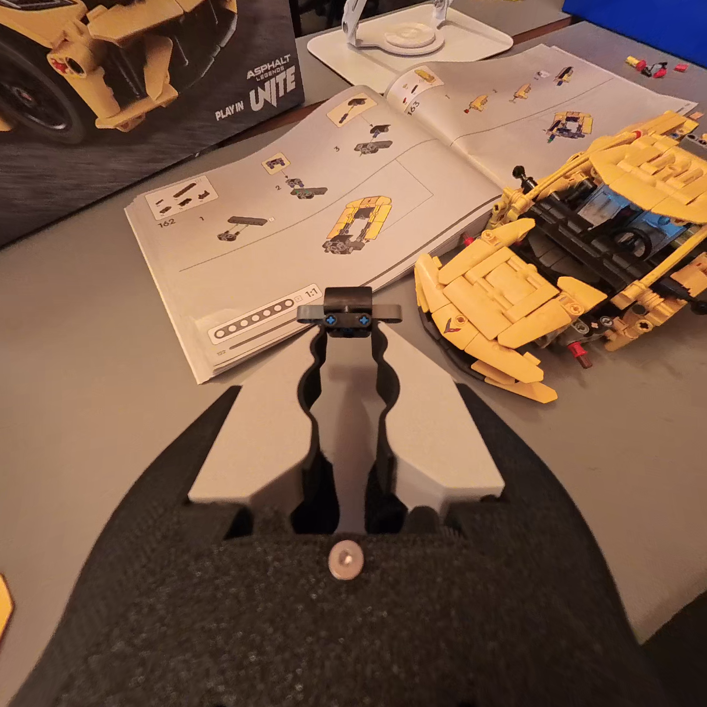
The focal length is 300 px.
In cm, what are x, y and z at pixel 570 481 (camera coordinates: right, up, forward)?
(11.5, -6.7, 15.7)

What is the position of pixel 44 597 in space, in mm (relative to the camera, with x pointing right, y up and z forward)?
(-145, -115, 140)

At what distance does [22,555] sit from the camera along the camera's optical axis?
0.482 ft

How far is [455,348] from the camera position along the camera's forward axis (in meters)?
0.186

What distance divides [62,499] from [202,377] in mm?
91

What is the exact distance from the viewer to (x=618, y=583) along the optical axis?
0.138m

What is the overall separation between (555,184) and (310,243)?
172 millimetres

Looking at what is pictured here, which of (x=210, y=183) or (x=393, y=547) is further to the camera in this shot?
(x=210, y=183)

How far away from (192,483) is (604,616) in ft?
0.257

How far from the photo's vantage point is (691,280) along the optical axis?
0.163 meters

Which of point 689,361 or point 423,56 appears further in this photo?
point 423,56

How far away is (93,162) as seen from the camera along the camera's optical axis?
9.33 inches

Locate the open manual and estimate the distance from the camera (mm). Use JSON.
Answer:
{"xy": [306, 199], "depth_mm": 249}

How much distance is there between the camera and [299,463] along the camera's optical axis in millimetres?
69

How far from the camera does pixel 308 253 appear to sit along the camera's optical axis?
225mm

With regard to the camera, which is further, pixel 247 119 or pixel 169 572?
pixel 247 119

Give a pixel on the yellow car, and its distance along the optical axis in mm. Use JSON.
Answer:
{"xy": [566, 248], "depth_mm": 171}

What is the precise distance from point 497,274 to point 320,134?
214 millimetres

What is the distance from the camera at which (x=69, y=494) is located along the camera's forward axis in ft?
0.520
